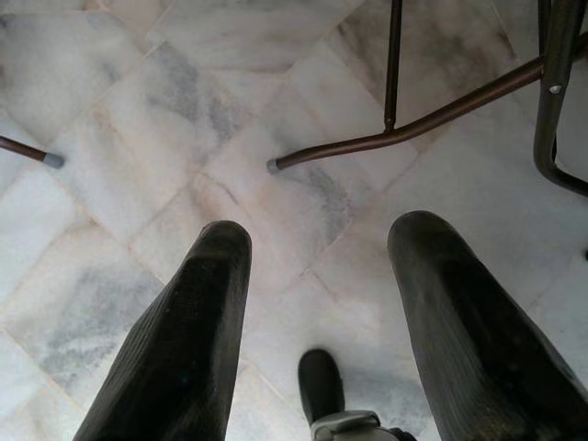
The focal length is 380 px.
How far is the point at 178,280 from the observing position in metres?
0.070

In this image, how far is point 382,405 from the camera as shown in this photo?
24.08 inches

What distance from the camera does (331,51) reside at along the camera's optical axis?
0.765 m

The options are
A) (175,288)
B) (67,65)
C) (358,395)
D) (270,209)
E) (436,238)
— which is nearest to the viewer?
(175,288)

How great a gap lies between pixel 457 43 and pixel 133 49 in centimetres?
67.7

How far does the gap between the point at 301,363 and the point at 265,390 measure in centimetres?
7.3

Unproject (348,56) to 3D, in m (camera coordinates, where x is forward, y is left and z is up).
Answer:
(0.759, -0.100, 0.332)

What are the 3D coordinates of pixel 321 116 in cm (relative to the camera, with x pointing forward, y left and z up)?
(72.8, -4.3, 20.2)

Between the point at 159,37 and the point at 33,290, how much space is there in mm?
561

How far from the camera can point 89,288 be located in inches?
26.11

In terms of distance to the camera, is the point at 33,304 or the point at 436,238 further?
the point at 33,304

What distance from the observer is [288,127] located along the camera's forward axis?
2.379 ft

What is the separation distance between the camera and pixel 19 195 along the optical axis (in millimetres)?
703

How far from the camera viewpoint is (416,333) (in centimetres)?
8.7

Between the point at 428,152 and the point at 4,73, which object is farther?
the point at 4,73

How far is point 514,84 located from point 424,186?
0.305 meters

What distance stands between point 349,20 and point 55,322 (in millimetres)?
815

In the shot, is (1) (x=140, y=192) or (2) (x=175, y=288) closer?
(2) (x=175, y=288)

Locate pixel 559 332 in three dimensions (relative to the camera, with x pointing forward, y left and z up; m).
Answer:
(0.629, -0.440, -0.190)

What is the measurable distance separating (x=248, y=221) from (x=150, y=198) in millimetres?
191

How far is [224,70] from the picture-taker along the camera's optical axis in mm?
763

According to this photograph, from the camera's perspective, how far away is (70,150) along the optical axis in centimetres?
72.3

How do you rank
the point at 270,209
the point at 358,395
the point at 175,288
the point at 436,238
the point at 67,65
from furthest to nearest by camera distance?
the point at 67,65
the point at 270,209
the point at 358,395
the point at 436,238
the point at 175,288
